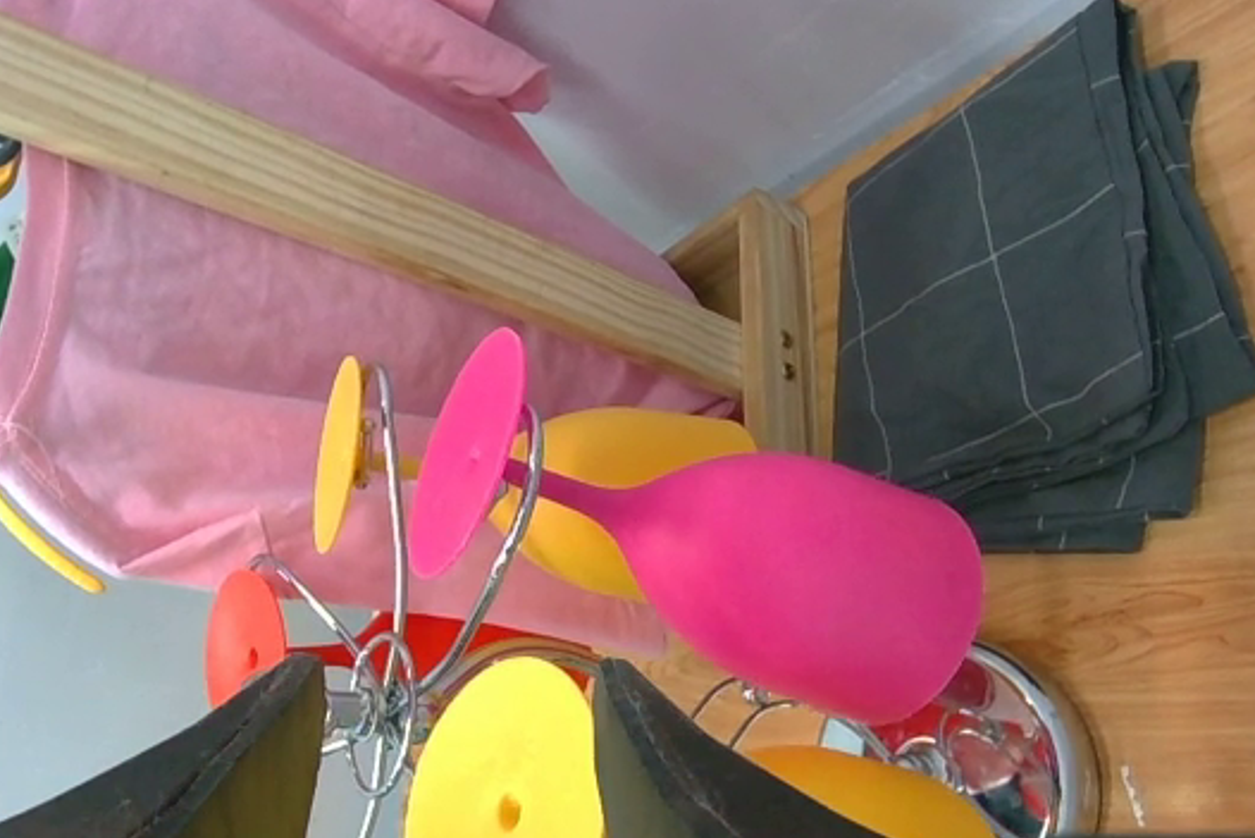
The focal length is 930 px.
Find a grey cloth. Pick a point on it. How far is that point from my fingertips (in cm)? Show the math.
Where the fingertips would meet: at (456, 681), depth ~ 14.9 cm
Grey cloth: at (1041, 316), depth ~ 45.0 cm
Ahead = object depth - fingertip depth = 45.0 - 14.9 = 30.1 cm
Right of the fingertips ~ 27.3 cm
Down from the fingertips ~ -13.8 cm
Straight-line distance = sqrt(ahead**2 + right**2 + down**2) = sqrt(30.1**2 + 27.3**2 + (-13.8)**2) = 42.9 cm
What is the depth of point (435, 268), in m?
0.48
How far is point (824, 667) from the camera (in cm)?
28.7
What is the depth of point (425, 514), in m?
0.29
